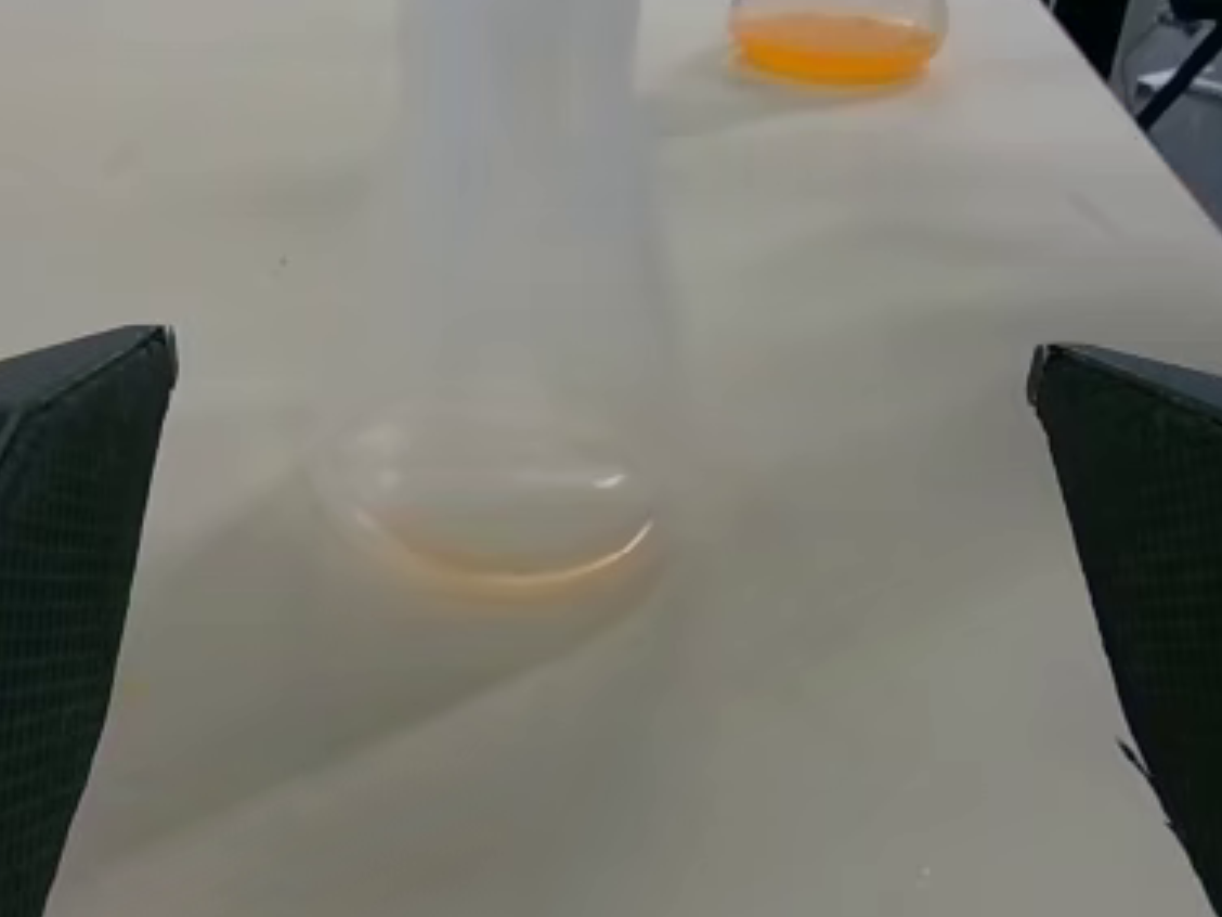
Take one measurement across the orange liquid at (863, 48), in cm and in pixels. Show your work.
True size ≈ 8.0 cm
Opposite edges: (739, 48), (937, 48)
Size in pixels = 937 - 739 = 198 px
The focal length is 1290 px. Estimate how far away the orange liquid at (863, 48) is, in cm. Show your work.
Distance = focal length · true size / size in pixels = 1290 · 8.0 / 198 = 52.1 cm
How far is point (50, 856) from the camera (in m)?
0.08
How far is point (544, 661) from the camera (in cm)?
23.4
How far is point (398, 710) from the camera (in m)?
0.22
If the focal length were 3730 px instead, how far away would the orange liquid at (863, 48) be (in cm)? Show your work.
Distance = focal length · true size / size in pixels = 3730 · 8.0 / 198 = 150.7 cm
